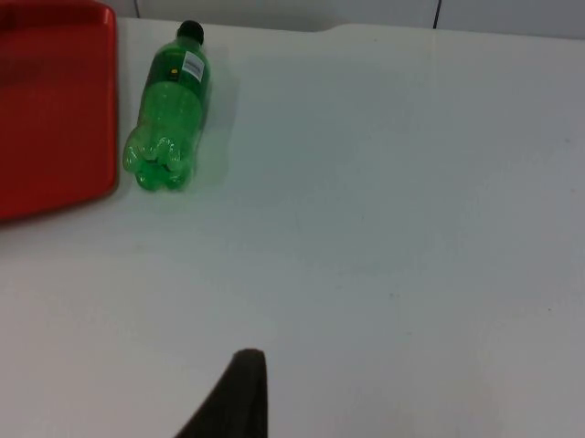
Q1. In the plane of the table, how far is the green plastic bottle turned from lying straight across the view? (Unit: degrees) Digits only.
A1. 85

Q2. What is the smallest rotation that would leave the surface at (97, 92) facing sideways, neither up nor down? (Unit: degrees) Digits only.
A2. 90

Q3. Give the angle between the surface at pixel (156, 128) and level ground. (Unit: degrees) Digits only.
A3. 3

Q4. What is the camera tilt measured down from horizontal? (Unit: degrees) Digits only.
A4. 49

